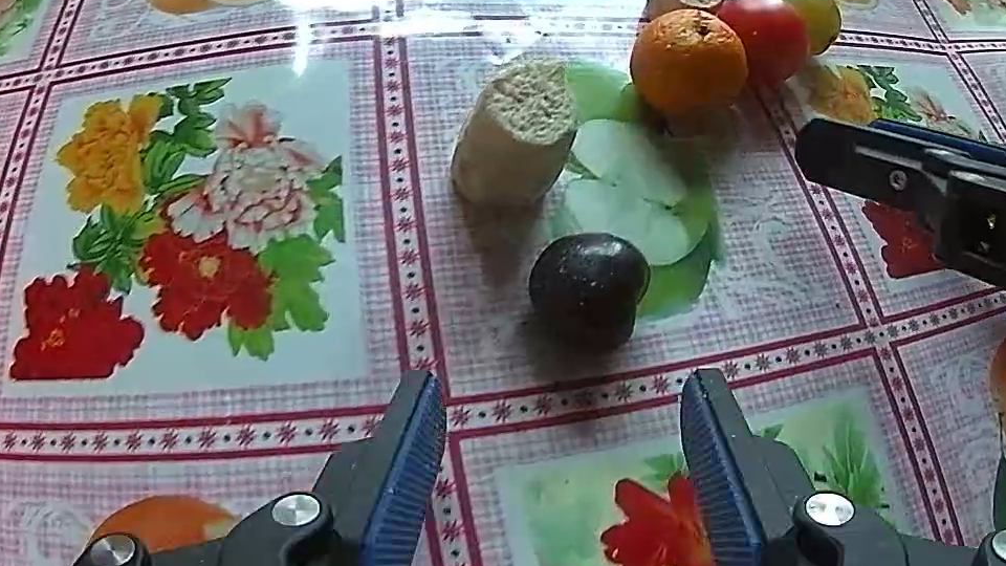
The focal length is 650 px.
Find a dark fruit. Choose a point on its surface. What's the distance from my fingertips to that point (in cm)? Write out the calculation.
Where the fingertips would meet: at (559, 388), depth ≈ 13.1 cm
Dark fruit: at (590, 281), depth ≈ 13.7 cm
Forward = object depth - fingertip depth = 13.7 - 13.1 = 0.6 cm
Right of the fingertips ≈ 0.7 cm
Down from the fingertips ≈ -2.2 cm
Distance = sqrt(forward^2 + right^2 + down^2) = sqrt(0.6^2 + 0.7^2 + (-2.2)^2) = 2.4 cm
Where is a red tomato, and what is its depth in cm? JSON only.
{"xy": [770, 30], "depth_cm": 19.4}
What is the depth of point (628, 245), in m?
0.142
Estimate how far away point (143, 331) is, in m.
0.130
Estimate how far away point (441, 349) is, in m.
0.144
